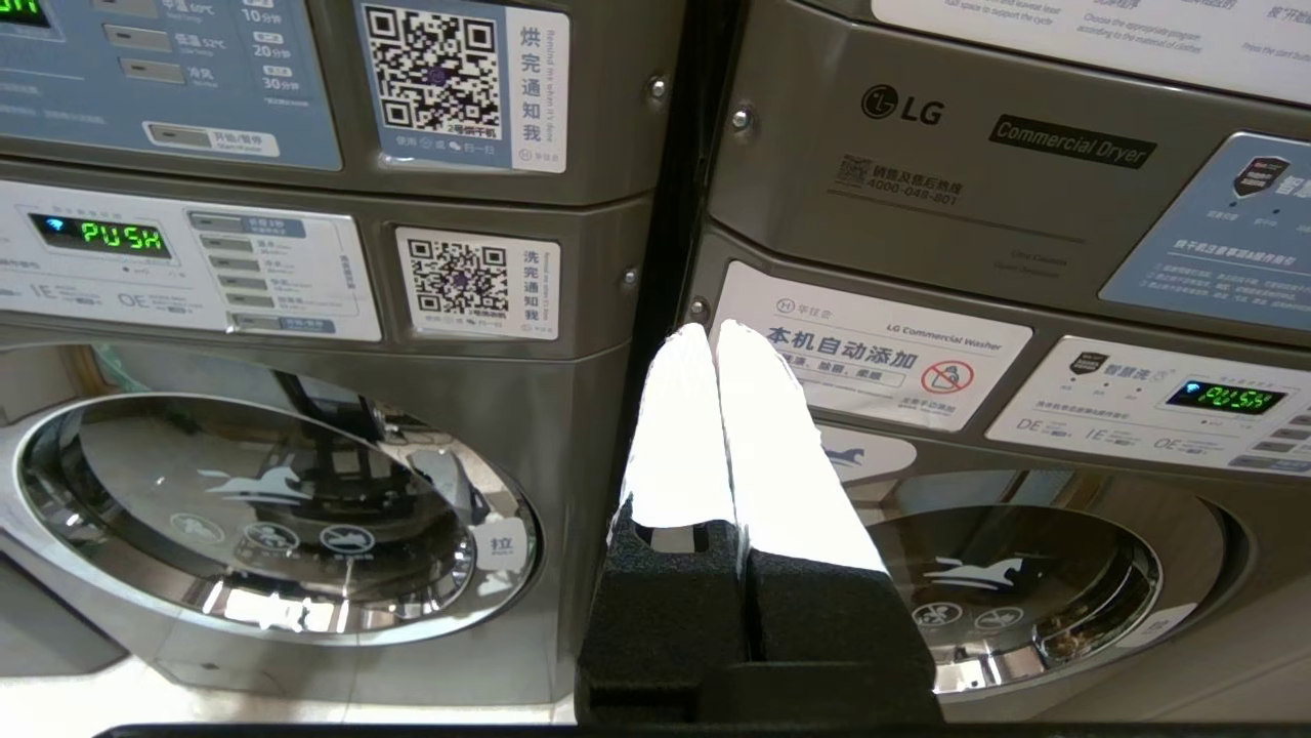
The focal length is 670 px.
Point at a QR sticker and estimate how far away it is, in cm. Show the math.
Location: (479, 282)
Edge pixels: (404, 282), (559, 285)
Span in pixels = sqrt((559 - 404)**2 + (285 - 282)**2) = 155 px
True span ~ 10.2 cm
Depth = focal length * true span / span in pixels = 670 * 10.2 / 155 = 44.1 cm
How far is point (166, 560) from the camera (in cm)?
72.7
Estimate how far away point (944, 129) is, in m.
0.326
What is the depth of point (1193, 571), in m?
0.678
